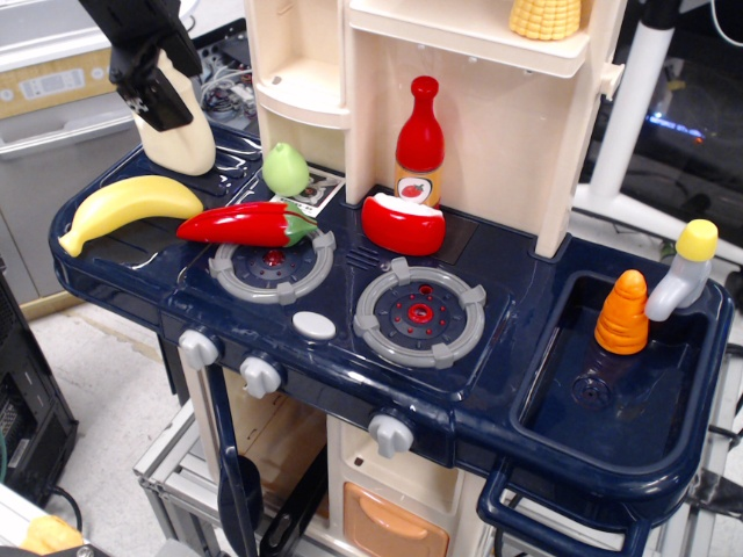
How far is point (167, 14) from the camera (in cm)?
44.8
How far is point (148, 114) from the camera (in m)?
0.488
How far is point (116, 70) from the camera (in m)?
0.445
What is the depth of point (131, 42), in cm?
45.6
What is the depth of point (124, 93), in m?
0.465
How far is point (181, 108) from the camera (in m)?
0.488
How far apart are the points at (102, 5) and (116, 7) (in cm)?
0.8
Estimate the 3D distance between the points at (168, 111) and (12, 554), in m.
0.313
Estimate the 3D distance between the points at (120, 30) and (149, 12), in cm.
2.6
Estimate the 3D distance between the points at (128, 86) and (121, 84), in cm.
0.4
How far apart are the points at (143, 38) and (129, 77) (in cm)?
2.6
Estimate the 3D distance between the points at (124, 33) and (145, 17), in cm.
2.0
